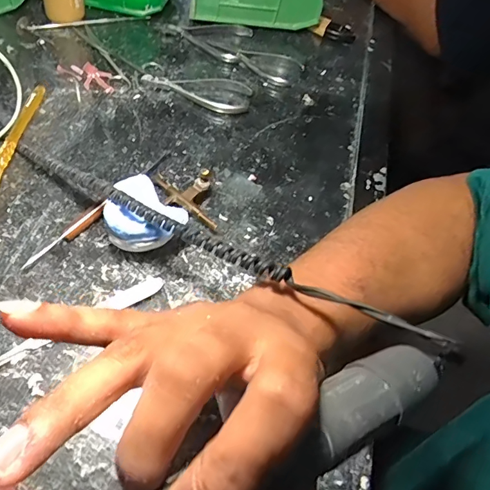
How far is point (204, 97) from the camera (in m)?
0.474
